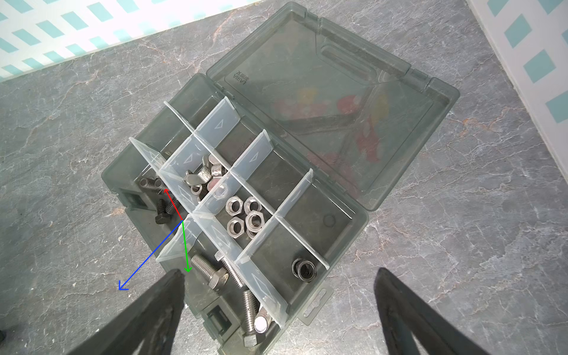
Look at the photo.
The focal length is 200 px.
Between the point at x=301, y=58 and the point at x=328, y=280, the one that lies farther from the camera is the point at x=301, y=58.
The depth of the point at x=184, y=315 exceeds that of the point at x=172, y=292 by 17.0 cm.
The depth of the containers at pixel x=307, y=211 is 26.0 cm.
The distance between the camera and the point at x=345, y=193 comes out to 21.8 cm.
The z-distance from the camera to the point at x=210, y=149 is 25.1 cm.
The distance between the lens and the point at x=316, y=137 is 28.6 cm.
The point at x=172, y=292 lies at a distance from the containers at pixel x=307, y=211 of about 19.2 cm.
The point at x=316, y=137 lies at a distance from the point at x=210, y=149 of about 14.5 cm.
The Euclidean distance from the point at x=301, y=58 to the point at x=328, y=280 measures 30.7 cm.
